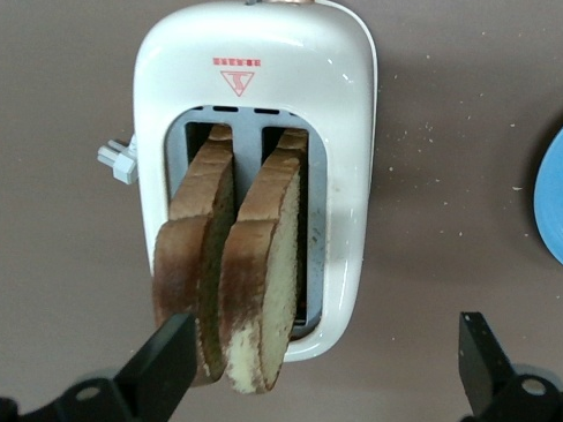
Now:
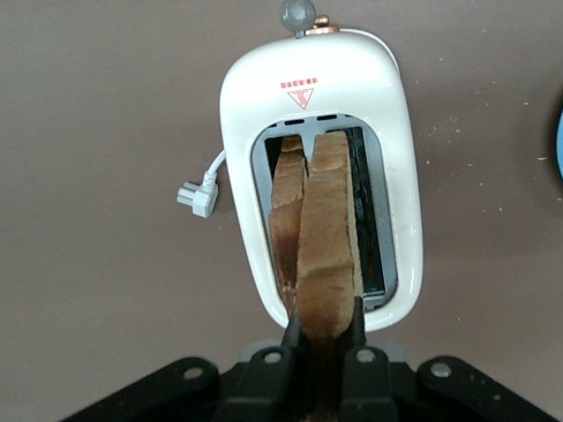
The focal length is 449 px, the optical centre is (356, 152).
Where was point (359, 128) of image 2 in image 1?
[305, 132]
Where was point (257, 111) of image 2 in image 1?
[180, 87]
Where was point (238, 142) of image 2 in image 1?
[150, 122]
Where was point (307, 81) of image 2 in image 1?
[247, 62]
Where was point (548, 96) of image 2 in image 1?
[539, 122]
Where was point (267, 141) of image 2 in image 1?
[188, 125]
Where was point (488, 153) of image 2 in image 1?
[460, 172]
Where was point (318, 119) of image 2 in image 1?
[256, 111]
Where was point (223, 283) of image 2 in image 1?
[141, 257]
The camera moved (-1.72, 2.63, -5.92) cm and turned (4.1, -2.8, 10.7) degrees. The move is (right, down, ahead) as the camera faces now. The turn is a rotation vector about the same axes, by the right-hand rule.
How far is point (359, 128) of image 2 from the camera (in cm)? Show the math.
In image 1: (305, 132)
Lens distortion: small
Without the rotation = (305, 132) rotated by (-4.1, 2.8, -10.7) degrees = (327, 172)
Shift in y = 172 − 128 = 44 px
Pixels from centre = 172 − 152 = 20 px
Depth = (focal length × move down − pixels from centre × move ahead) ÷ shift = (449 × 2.63 − 20 × (-5.92)) ÷ 44 = (1180.87 − (-118.4)) ÷ 44 = 1299.27 ÷ 44 = 29.5 cm
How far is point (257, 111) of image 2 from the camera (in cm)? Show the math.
In image 1: (180, 87)
Lens distortion: small
Without the rotation = (180, 87) rotated by (-4.1, 2.8, -10.7) degrees = (200, 151)
Shift in x = 200 − 257 = -57 px
Pixels from centre = 200 − 356 = -156 px
Depth = (focal length × move right − pixels from centre × move ahead) ÷ shift = (449 × (-1.72) − (-156) × (-5.92)) ÷ (-57) = (-772.28 − 923.52) ÷ (-57) = -1695.8 ÷ (-57) = 29.8 cm
